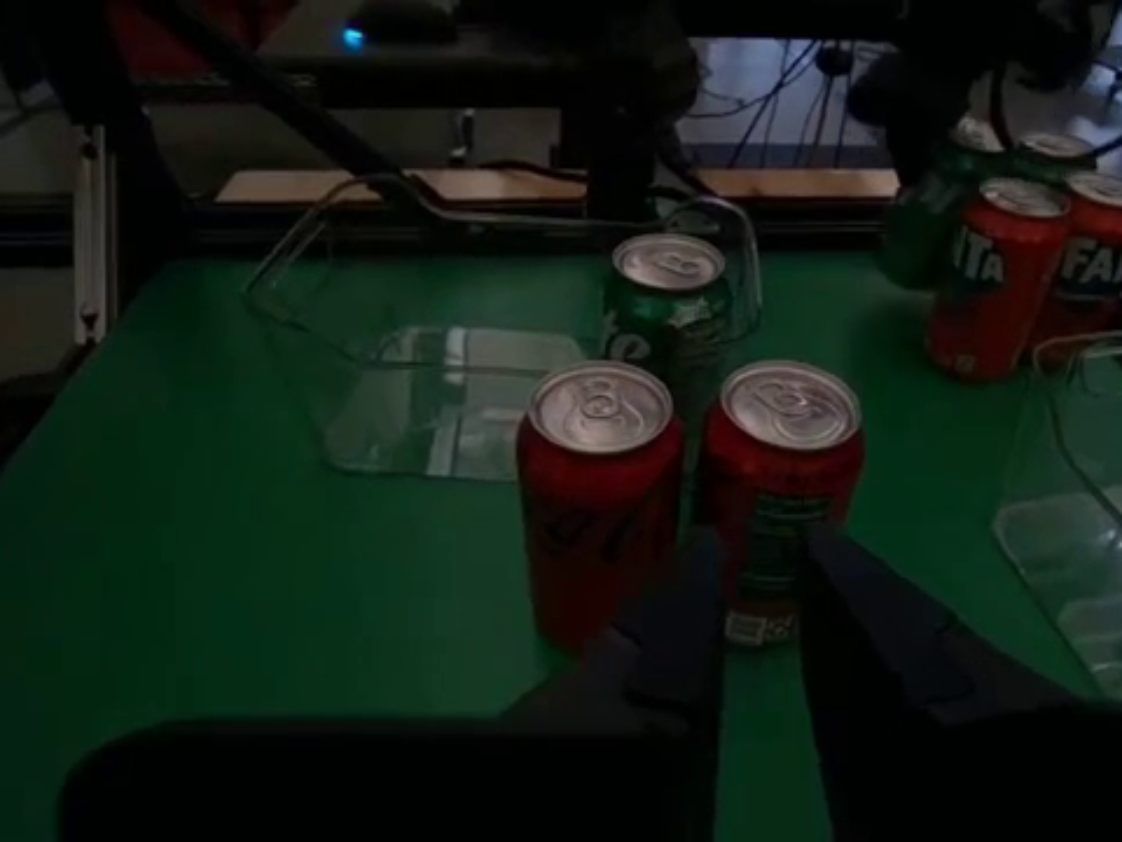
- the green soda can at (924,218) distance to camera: 50 cm
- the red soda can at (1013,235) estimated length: 13 cm
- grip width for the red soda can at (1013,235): 6 cm
